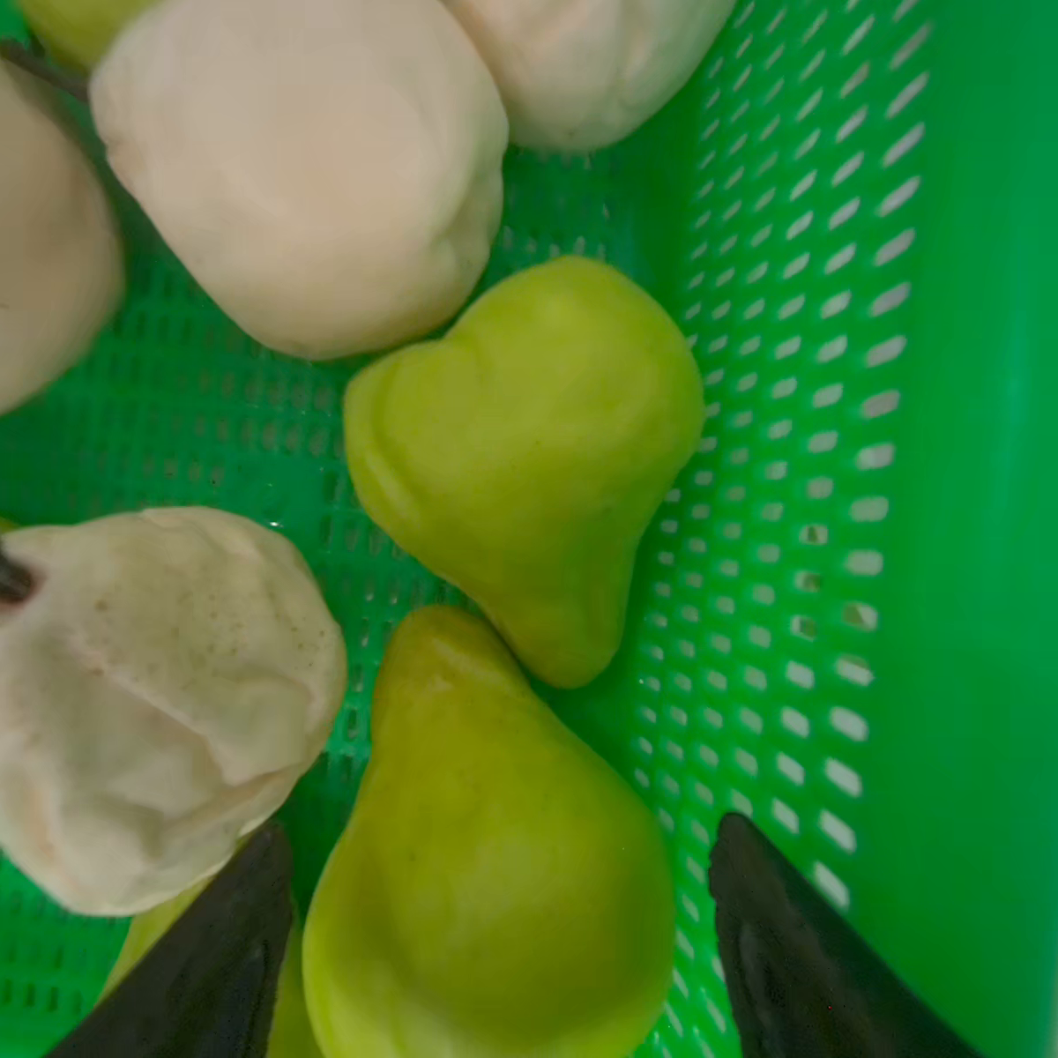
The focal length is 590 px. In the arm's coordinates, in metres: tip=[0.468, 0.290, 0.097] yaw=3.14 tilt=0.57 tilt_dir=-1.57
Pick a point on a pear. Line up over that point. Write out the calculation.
Pear: pixel (488, 942)
Going straight down, the gripper lands at: (498, 855)
Error right in the image ≈ -0.002 m
Error up in the image ≈ -0.011 m
Image right, in the arm's axes = (cos(yaw), sin(yaw)) = (cos(3.14), sin(3.14)) = (-1.000, 0.002)
Image up, in the arm's axes = (-sin(yaw), cos(yaw)) = (-0.002, -1.000)
Move = error right × image right + error up × image up = -0.002 × (-1.000, 0.002) + (-0.011) × (-0.002, -1.000) = (0.002, 0.011) m
Goal = tip + move = (0.468, 0.290) + (0.002, 0.011) = (0.470, 0.301) m
Distance to move = √(0.002² + 0.011²) = 0.011 m
Lined up to begin with (within 0.02 m)? 0.011 < 0.02, so yes
